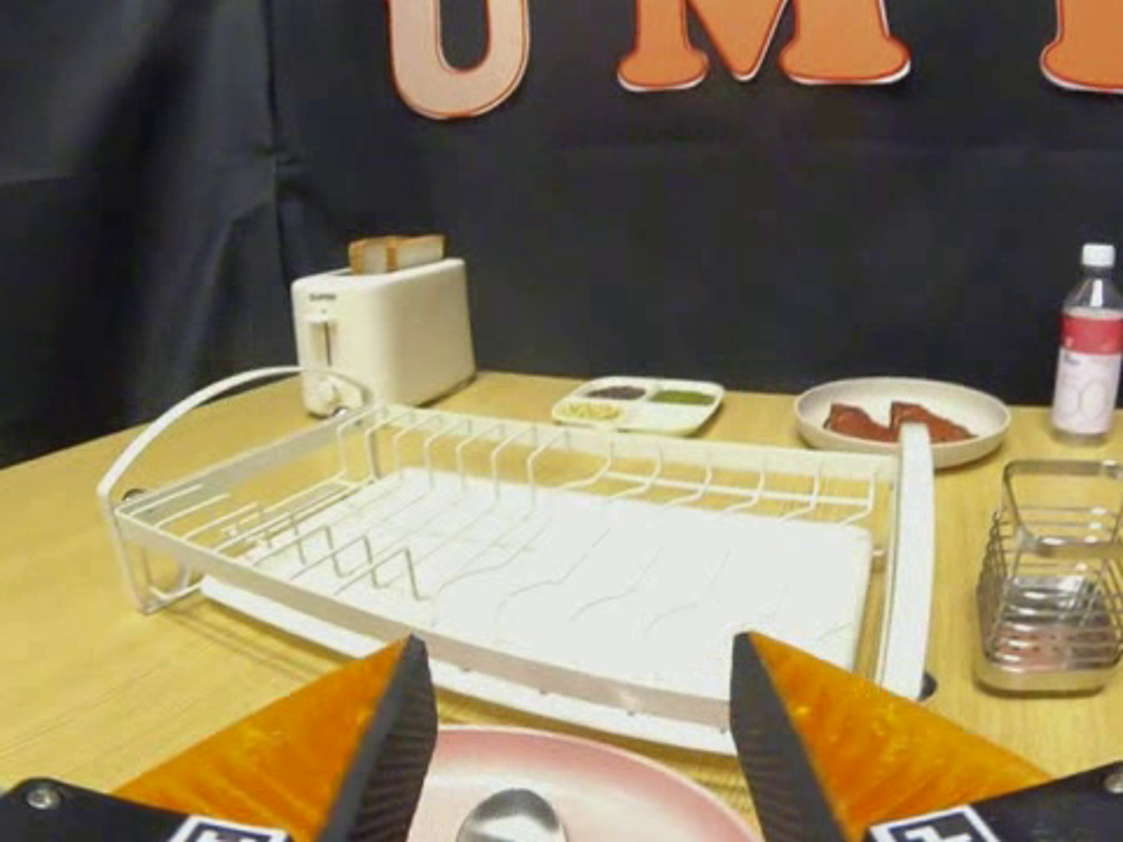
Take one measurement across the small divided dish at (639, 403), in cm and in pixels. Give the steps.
True span ≈ 16.4 cm
Edge pixels: (561, 399), (717, 411)
Span in pixels = √((717 - 561)² + (411 - 399)²) = 156 px
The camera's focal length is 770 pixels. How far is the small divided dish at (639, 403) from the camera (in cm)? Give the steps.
Depth = focal length × true span / span in pixels = 770 × 16.4 / 156 = 80.9 cm
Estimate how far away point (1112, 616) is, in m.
0.262
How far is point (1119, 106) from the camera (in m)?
0.652
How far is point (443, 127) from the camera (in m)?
1.027
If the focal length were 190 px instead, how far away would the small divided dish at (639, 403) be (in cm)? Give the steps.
Depth = focal length × true span / span in pixels = 190 × 16.4 / 156 = 20.0 cm
